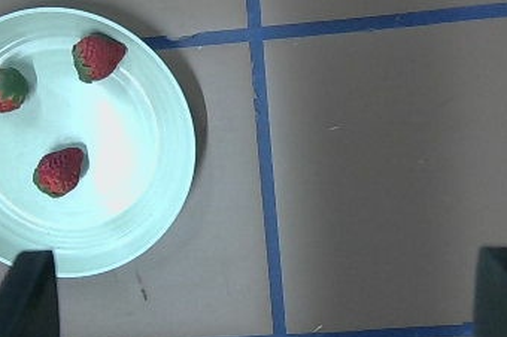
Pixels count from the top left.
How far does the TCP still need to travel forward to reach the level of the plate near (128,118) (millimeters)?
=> 342 millimeters
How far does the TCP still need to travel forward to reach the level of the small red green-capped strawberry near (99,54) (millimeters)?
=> 320 millimeters
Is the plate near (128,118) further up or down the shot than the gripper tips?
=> up
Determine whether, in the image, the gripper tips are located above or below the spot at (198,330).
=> above
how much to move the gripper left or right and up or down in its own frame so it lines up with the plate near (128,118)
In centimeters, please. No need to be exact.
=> 8 centimeters left, 5 centimeters down
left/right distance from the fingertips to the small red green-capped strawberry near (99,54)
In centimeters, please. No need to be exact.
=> 10 centimeters left
